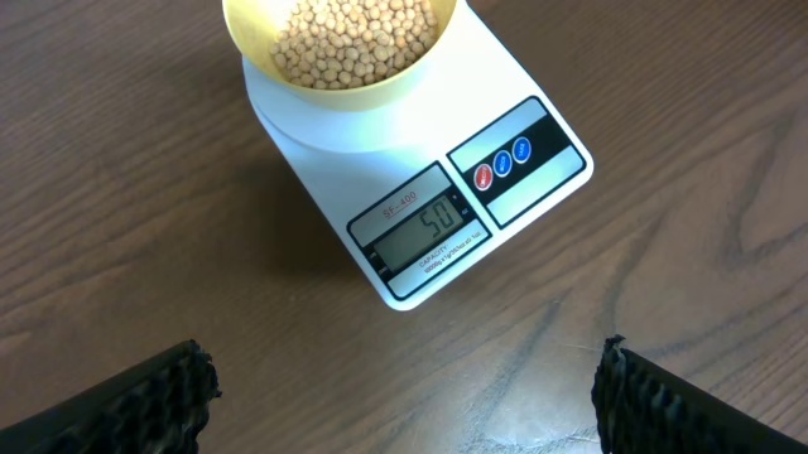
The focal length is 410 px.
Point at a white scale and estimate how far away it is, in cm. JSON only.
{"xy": [431, 172], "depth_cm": 24.3}
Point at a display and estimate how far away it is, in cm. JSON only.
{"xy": [436, 221], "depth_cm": 24.1}
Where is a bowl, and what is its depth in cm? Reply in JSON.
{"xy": [256, 18], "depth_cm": 21.3}
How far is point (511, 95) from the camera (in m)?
0.250
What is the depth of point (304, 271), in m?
0.257
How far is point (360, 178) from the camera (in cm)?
24.2
